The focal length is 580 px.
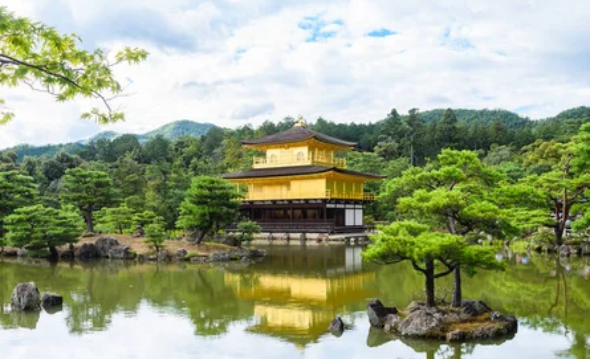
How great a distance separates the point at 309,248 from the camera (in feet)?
80.7

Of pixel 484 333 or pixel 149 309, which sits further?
pixel 149 309

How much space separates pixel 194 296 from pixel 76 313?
102 inches

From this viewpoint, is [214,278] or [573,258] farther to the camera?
[573,258]

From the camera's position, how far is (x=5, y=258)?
20062 millimetres

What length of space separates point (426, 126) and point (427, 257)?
170ft

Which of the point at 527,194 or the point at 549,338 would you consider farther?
the point at 527,194

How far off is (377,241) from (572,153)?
1570cm

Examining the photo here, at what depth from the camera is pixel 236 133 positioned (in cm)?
6177

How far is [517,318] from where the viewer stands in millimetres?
9782

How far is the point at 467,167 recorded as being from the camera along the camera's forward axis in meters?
9.89

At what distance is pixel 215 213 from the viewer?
20.2 metres

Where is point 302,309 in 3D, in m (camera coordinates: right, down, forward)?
(0.15, 2.41, 10.69)

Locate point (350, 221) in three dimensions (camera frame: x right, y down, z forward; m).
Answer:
(3.06, 2.34, 31.87)

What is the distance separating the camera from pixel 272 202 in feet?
105

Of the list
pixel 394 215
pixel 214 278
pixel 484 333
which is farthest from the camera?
pixel 394 215

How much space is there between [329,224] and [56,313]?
798 inches

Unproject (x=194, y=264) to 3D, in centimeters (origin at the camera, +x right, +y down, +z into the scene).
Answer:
(-317, 267, 1814)

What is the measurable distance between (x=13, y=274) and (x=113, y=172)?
68.7ft

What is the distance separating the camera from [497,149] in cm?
4698

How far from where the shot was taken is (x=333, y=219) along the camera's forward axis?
30.5 metres

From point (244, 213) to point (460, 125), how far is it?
3436 centimetres

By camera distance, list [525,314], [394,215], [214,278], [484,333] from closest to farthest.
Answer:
[484,333] < [525,314] < [214,278] < [394,215]
